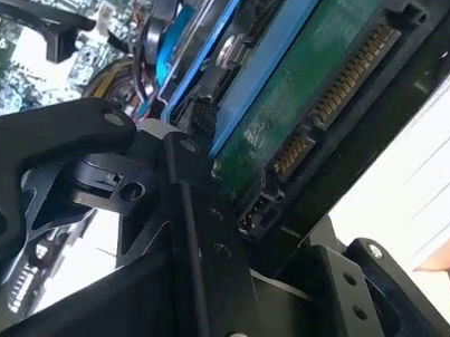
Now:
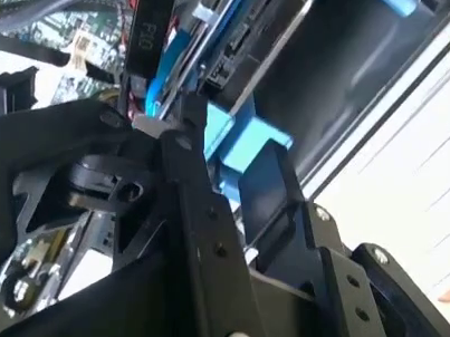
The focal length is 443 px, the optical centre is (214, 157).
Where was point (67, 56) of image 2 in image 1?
[93, 22]
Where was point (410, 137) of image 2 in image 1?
hidden
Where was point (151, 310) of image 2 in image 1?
on the gripper
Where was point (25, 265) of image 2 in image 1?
hidden
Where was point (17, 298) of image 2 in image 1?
[38, 257]
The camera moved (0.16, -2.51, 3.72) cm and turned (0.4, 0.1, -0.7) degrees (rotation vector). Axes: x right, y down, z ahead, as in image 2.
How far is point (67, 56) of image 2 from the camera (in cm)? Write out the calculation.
In image 1: (93, 22)
Lens distortion: small
Corrected for the turn = (93, 22) rotated by (-0.4, -0.1, 0.7) degrees = (94, 24)
Shift in y = 24 - 56 = -32 px
Pixels from centre = 24 - 157 = -133 px
Depth = (focal length * move down - pixels from centre * move ahead) / shift = (443 * (-2.51) - (-133) * 3.72) / (-32) = (-1111.93 - (-494.76)) / (-32) = -617.17 / (-32) = 19.3 cm
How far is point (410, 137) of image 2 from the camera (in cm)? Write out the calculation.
In image 1: hidden, so can't triangulate
Depth by eye: about 36.4 cm
